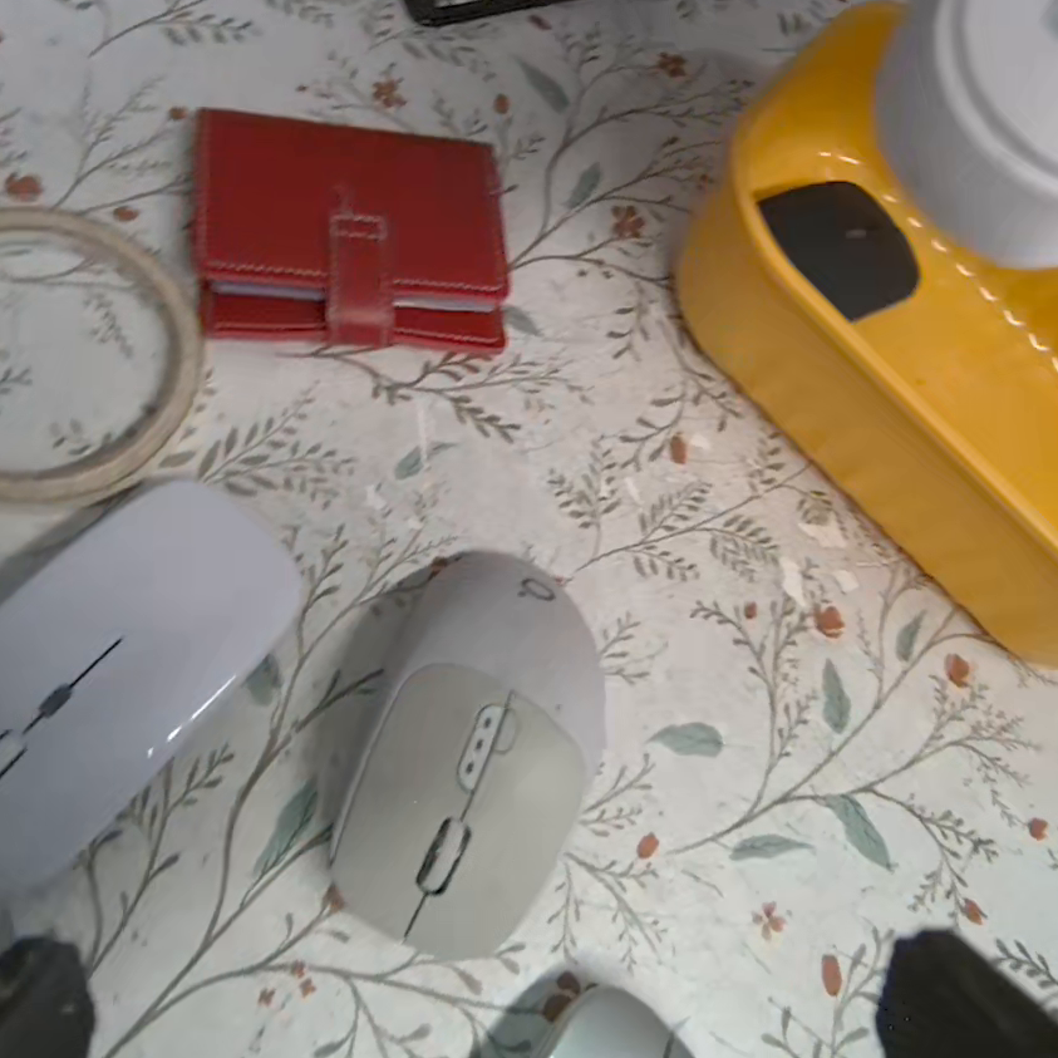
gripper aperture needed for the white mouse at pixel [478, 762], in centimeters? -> The real width of the white mouse at pixel [478, 762] is roughly 5.9 centimeters.
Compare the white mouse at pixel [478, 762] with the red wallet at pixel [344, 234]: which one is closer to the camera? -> When the white mouse at pixel [478, 762] and the red wallet at pixel [344, 234] are compared by distance to the camera, the closer is the white mouse.
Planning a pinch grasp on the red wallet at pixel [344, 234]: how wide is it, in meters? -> The true width of the red wallet at pixel [344, 234] is 0.102 meters.
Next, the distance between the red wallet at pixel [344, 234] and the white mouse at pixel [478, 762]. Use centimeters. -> The vector from the red wallet at pixel [344, 234] to the white mouse at pixel [478, 762] has a length of 16.2 centimeters.
